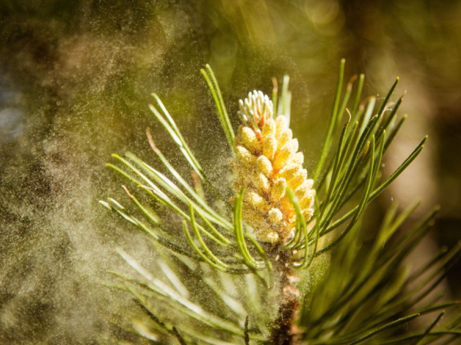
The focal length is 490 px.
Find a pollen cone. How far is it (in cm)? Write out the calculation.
Location: (269, 171)
Opposite edges: (255, 91), (281, 242)
Size in the image = sqrt((281 - 255)^2 + (242 - 91)^2) = 153 px
Actual size: about 3.9 cm
Distance from the camera = focal length * actual size / size in the image = 490 * 3.9 / 153 = 12.5 cm
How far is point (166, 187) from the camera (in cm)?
12.3
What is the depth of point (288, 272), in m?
0.131
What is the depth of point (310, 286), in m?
0.163
